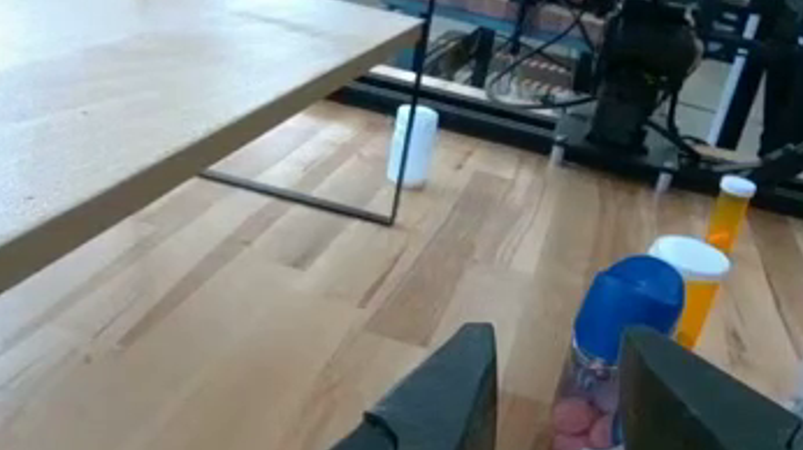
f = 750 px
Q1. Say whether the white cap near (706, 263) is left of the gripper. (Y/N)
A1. N

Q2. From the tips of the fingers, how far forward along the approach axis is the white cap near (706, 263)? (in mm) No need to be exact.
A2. 302 millimeters

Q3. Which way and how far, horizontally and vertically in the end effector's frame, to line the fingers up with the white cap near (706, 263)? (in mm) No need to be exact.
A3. 106 millimeters right, 108 millimeters down

